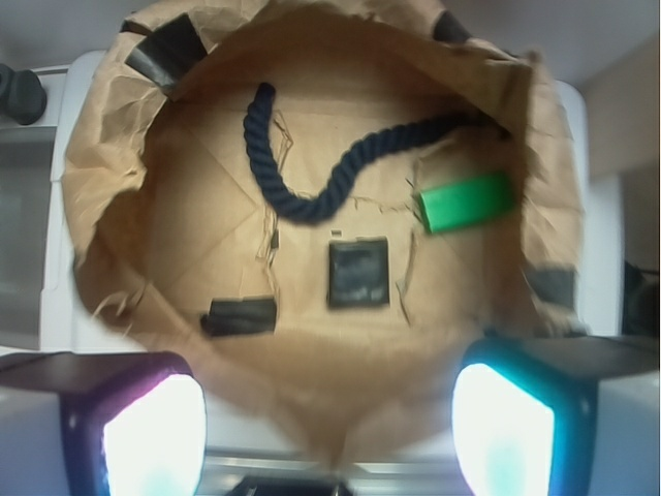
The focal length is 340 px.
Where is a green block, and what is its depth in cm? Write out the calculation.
Position in the image: (462, 204)
Endpoints: (422, 215), (512, 190)
Size in the image = sqrt((512 - 422)**2 + (215 - 190)**2) = 93 px
Physical size ~ 6.5 cm
Depth = focal length * physical size / size in the image = 340 * 6.5 / 93 = 23.8 cm
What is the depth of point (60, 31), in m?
0.235
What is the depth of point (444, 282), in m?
0.249
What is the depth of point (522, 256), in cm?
15.5
